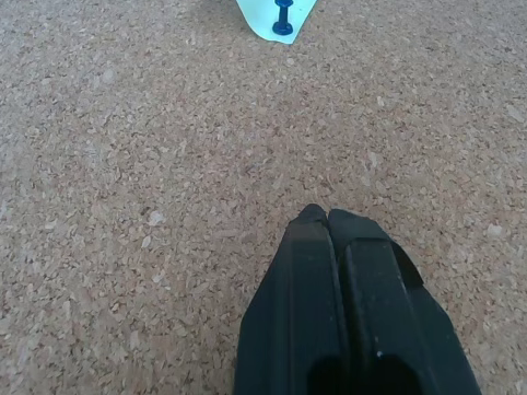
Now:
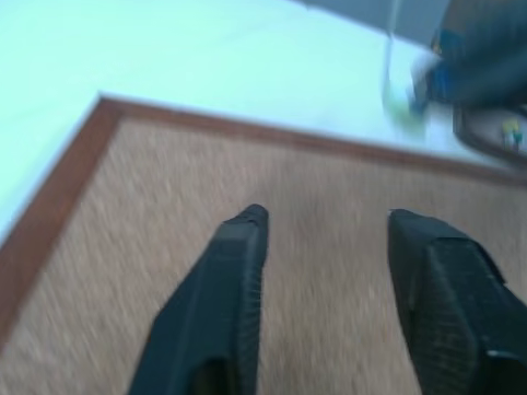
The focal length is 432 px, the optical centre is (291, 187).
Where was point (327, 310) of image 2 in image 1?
[239, 89]
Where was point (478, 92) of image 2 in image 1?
out of view
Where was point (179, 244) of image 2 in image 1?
[62, 71]
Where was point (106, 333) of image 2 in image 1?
out of view
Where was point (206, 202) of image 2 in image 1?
[90, 26]
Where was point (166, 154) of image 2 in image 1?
out of view
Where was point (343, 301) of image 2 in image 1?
[259, 76]
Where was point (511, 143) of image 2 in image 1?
out of view
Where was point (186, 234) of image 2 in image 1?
[69, 60]
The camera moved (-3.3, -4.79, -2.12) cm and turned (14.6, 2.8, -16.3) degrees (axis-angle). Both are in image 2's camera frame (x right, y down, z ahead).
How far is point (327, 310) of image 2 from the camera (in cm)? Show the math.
Same point in image 1: (239, 89)
Lens distortion: small
With the camera's turn undone = (239, 89) rotated by (-14.6, -2.8, 16.3) degrees = (233, 186)
Disparity in y = 186 - 310 = -124 px
Pixels from centre = 186 - 187 = -1 px
Depth = (focal length * move down - pixels from centre * move ahead) / disparity = (432 * (-4.79) - (-1) * (-2.12)) / (-124) = (-2069.28 - 2.12) / (-124) = -2071.4 / (-124) = 16.7 cm
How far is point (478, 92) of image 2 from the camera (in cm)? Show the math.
Same point in image 1: out of view, so can't triangulate
Estimated depth ~ 11.5 cm
